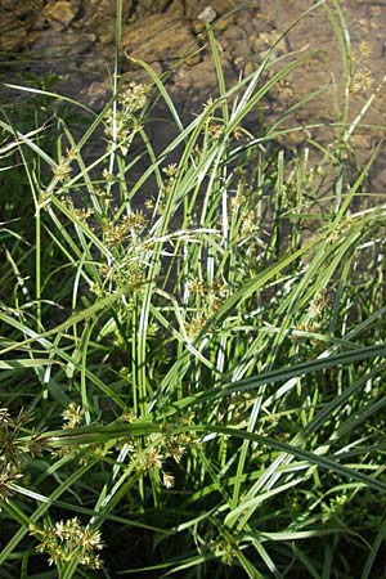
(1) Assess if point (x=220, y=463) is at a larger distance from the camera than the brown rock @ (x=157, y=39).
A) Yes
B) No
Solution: B
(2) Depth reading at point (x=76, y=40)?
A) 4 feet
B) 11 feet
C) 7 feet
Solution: B
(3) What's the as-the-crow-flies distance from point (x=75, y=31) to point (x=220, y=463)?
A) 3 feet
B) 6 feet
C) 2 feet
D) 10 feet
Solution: B
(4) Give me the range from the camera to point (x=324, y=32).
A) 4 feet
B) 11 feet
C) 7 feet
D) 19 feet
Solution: B
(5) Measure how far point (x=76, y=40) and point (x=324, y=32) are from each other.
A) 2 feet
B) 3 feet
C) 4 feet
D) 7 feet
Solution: A
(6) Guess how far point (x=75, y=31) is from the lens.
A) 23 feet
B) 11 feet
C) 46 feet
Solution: B
